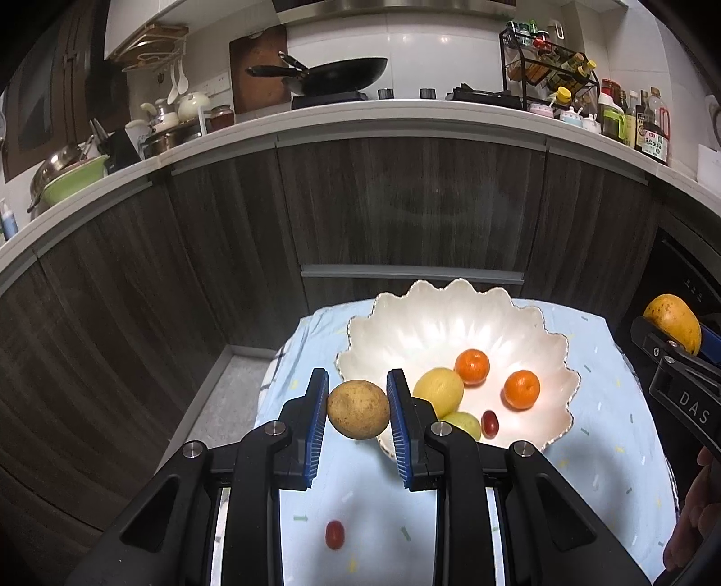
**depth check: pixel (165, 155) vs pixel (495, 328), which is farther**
pixel (165, 155)

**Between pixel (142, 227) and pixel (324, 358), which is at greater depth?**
pixel (142, 227)

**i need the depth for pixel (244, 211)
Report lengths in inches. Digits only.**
25.0

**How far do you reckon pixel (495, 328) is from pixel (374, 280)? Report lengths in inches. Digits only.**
14.8

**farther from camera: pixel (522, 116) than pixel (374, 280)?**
Nope.

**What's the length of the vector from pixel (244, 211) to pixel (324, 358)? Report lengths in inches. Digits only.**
18.4

